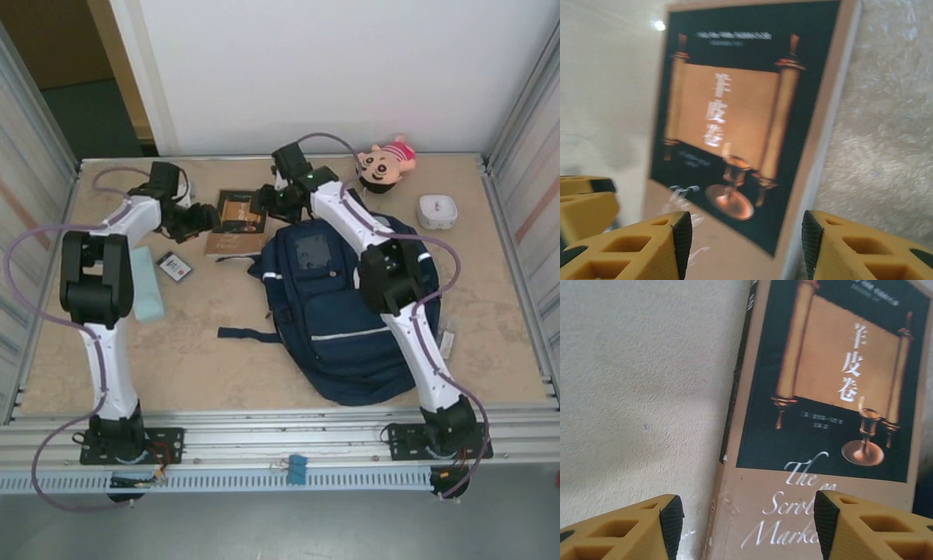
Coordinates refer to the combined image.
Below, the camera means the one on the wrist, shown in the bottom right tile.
Query: How much extra distance from the camera does the book at (822, 396) have compared with point (614, 415)?
A. 0.7 cm
B. 3.3 cm
C. 1.6 cm
D. 7.1 cm
Result: B
Query: The book at (822, 396) to point (838, 540), how far?
A. 8.5 cm
B. 14.9 cm
C. 26.1 cm
Result: A
Query: Are the camera and point (746, 506) separated by more than 5.9 cm?
A. No
B. Yes
Result: B
Query: How far is point (701, 435) from where the picture was taken?
A. 54.4 cm
B. 12.2 cm
C. 25.8 cm
D. 114.8 cm
Result: B
Query: Point (838, 540) — depth?
A. 7.1 cm
B. 15.2 cm
Result: A
Query: In terms of depth, which comes first from the camera: point (633, 297) or point (800, 464)?
A. point (633, 297)
B. point (800, 464)
Result: A
